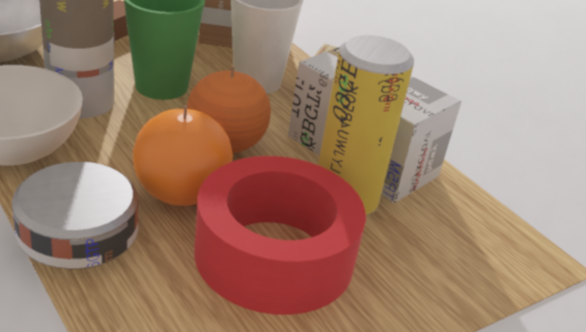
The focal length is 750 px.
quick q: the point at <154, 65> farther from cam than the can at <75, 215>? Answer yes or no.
Yes
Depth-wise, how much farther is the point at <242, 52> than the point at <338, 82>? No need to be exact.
173 mm
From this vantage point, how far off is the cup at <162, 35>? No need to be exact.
648 mm
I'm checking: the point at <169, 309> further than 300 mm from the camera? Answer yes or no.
Yes
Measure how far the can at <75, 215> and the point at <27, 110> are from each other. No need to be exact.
179 mm
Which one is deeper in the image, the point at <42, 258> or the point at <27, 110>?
The point at <27, 110>
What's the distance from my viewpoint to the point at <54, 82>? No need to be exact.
623 mm
